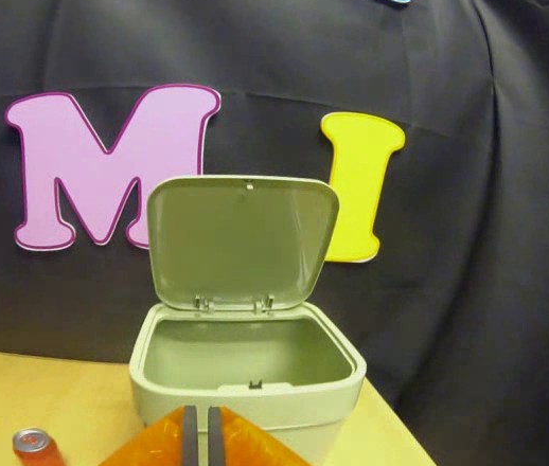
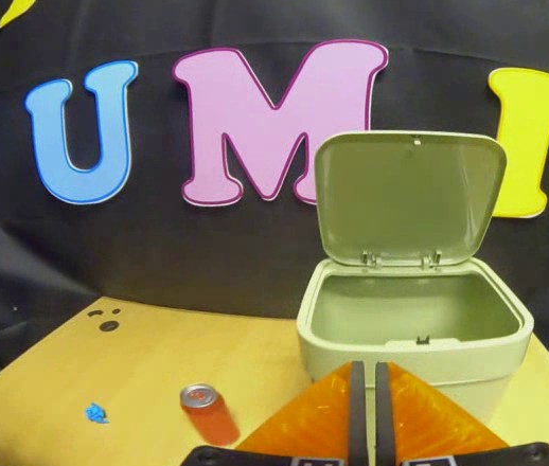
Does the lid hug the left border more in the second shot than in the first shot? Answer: no
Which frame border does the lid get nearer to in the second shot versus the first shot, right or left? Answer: right
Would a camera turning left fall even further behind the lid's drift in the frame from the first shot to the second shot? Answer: yes
